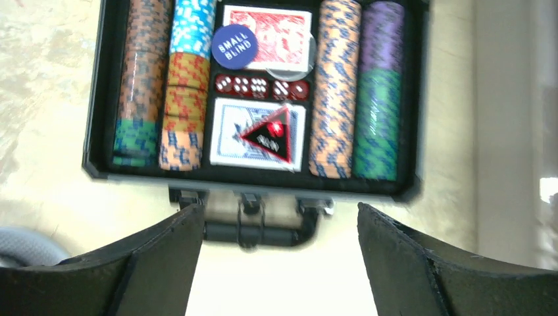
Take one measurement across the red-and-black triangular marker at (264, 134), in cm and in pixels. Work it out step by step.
Actual span ≈ 4.9 cm
Edge pixels: (240, 136), (289, 134)
Span in pixels = √((289 − 240)² + (136 − 134)²) = 49 px
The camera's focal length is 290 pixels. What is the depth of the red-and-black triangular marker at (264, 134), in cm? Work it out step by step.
Depth = focal length × actual span ÷ span in pixels = 290 × 4.9 ÷ 49 = 29.0 cm
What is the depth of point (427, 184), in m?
0.319
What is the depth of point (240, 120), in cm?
29.0
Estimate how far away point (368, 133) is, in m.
0.278
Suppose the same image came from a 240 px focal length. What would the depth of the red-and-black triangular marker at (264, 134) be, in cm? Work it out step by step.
Depth = focal length × actual span ÷ span in pixels = 240 × 4.9 ÷ 49 = 24.0 cm
